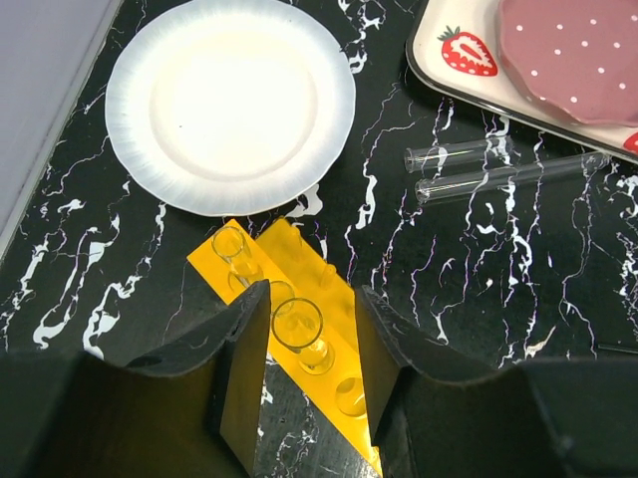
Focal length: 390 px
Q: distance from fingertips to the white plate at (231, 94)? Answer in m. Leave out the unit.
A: 0.269
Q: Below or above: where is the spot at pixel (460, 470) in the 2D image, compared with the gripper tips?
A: below
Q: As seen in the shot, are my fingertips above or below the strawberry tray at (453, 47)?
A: below
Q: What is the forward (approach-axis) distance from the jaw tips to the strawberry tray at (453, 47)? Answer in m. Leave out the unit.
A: 0.313
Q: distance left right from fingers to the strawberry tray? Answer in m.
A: right by 0.131
